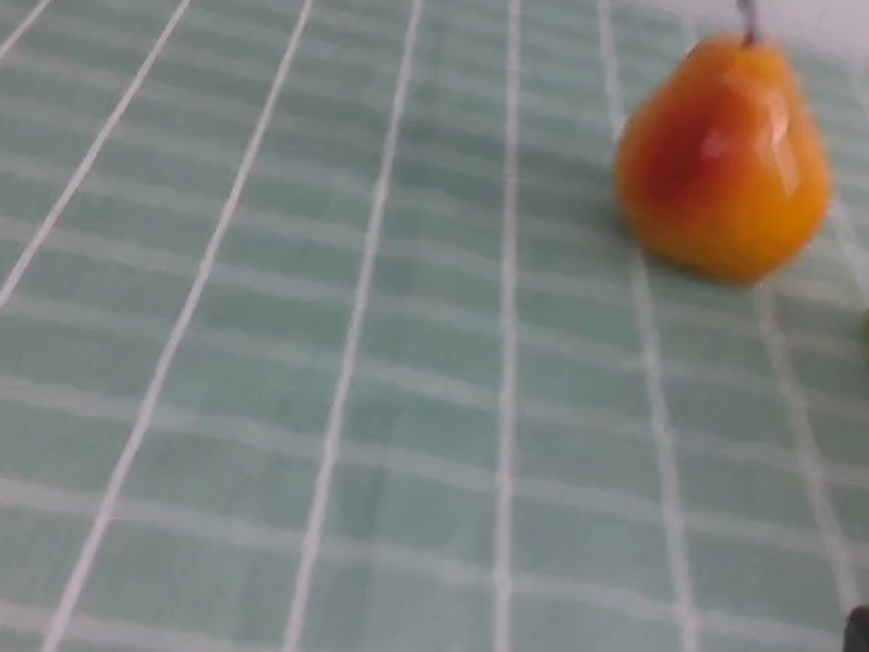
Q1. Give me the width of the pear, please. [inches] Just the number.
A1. 2.8

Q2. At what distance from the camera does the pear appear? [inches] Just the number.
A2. 17.0

